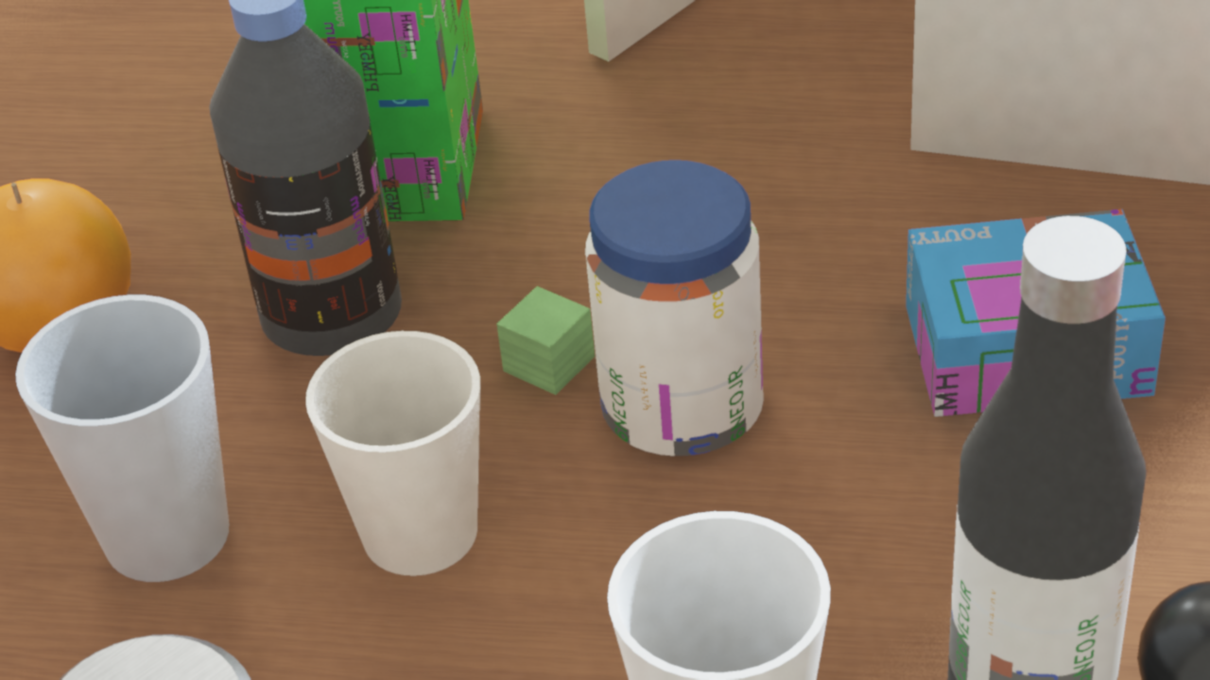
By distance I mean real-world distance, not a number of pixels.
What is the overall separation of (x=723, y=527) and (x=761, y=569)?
0.071ft

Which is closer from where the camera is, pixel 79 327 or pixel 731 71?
pixel 79 327

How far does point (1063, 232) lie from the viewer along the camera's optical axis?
0.64m

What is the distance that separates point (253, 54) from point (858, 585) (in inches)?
13.03

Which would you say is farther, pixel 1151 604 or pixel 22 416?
pixel 22 416

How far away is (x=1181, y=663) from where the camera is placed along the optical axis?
0.75 m

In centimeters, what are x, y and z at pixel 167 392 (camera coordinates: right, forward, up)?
(-18.0, 88.0, -2.2)

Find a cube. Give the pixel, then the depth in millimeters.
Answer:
(545,340), 926 millimeters

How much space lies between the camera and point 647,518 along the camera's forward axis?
0.88 meters

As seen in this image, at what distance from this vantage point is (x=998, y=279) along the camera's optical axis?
90.9 cm

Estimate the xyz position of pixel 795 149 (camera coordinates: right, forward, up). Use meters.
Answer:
(0.095, 1.063, 0.095)

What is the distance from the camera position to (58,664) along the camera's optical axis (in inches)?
33.39

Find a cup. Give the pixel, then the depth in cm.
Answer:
[412, 481], 82.3 cm

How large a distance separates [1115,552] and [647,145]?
1.442 feet

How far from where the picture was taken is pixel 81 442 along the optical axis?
81.0 cm

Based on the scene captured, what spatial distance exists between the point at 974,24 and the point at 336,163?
1.014ft

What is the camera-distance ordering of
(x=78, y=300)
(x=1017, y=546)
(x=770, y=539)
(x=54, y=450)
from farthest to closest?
(x=78, y=300) > (x=54, y=450) > (x=770, y=539) > (x=1017, y=546)

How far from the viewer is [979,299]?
0.90 meters

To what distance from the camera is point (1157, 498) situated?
872mm
